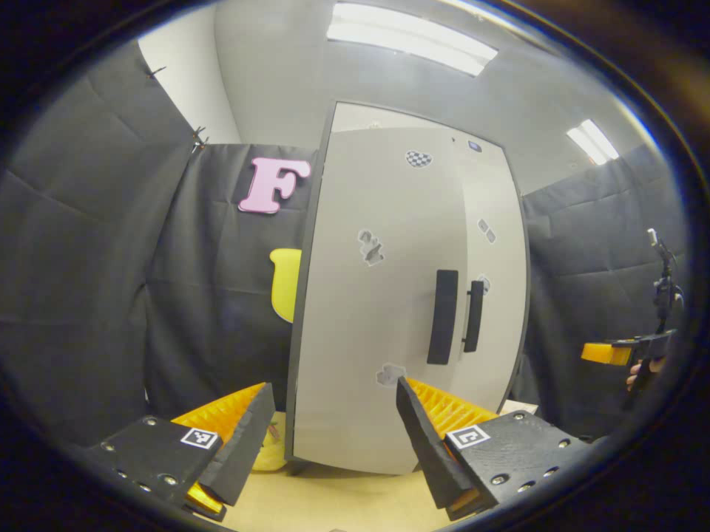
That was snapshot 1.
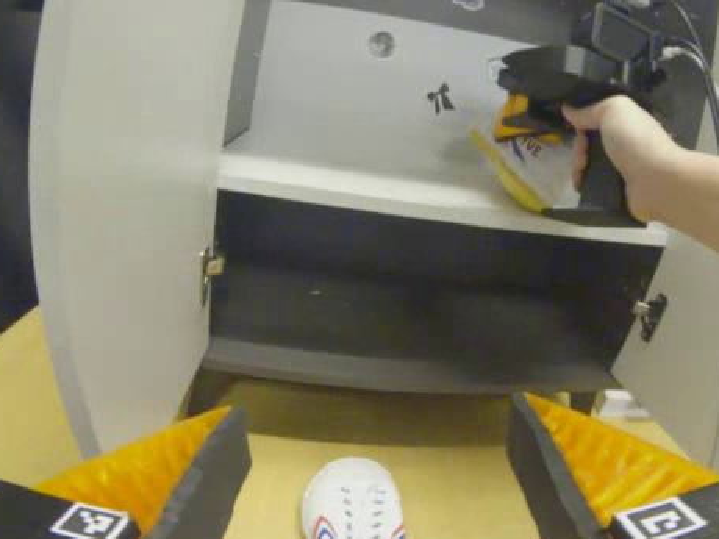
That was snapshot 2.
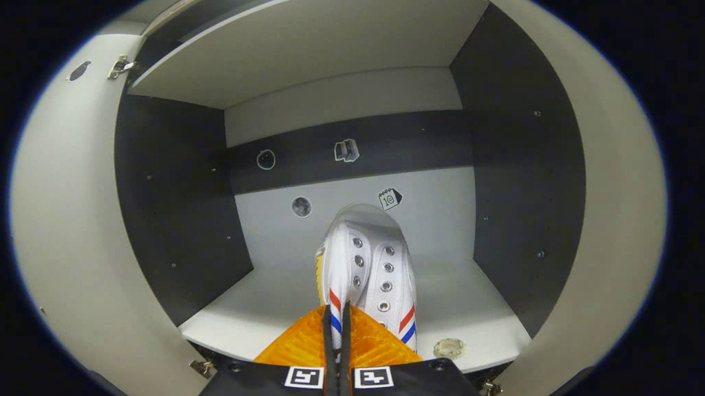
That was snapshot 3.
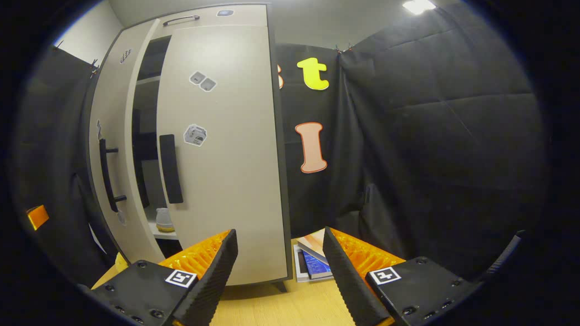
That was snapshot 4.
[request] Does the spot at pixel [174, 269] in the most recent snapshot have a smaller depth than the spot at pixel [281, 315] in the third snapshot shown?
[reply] yes
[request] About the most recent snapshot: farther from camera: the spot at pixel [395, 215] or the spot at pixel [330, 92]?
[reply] the spot at pixel [330, 92]
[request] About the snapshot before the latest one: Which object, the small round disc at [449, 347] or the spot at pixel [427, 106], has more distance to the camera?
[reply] the spot at pixel [427, 106]
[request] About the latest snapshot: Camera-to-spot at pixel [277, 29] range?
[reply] 93.6 centimeters
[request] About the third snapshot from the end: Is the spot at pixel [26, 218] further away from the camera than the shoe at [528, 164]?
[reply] yes
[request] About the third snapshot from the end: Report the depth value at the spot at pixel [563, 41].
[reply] 56.2 centimeters
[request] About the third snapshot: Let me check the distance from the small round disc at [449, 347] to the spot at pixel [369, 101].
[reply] 43.5 centimeters
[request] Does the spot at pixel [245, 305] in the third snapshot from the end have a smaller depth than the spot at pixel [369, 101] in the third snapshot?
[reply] no
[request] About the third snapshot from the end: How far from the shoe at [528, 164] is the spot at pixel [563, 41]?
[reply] 29.6 centimeters
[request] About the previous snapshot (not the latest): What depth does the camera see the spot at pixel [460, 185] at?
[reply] 36.5 centimeters
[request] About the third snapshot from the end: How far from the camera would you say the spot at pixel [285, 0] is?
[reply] 52.3 centimeters
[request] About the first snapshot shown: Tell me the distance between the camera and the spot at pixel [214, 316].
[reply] 63.0 centimeters
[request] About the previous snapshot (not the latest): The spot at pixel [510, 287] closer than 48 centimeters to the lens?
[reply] yes
